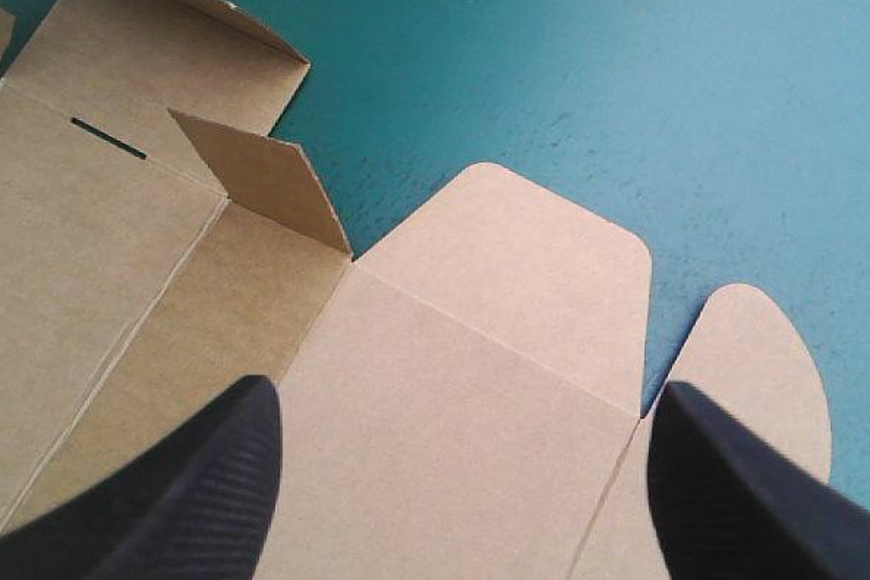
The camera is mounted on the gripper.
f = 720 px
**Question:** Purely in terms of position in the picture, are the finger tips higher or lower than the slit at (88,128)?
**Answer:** lower

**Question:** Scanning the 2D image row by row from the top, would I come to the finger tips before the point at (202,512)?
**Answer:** yes

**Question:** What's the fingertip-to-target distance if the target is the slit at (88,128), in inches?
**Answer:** 17.4 in

